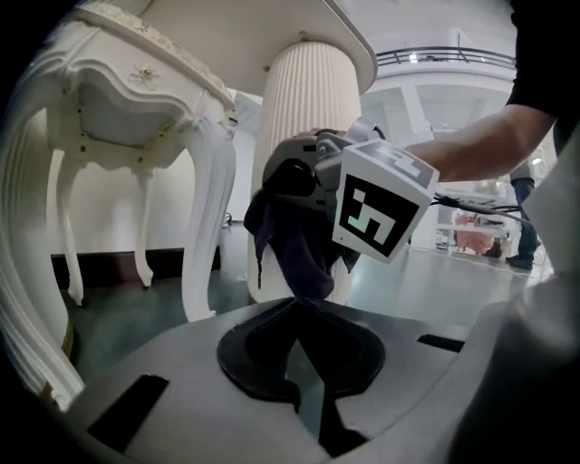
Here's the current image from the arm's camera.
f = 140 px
Need the farther of the point at column 242, row 199 and the point at column 307, row 198 from the camera.
The point at column 242, row 199 lies farther out.
How much distance separates the camera from the point at column 241, row 122? Roughly is fine.
It's about 10 ft away.
The point at column 240, row 221 is how far from the camera? Roughly is fine.
It's about 12 ft away.
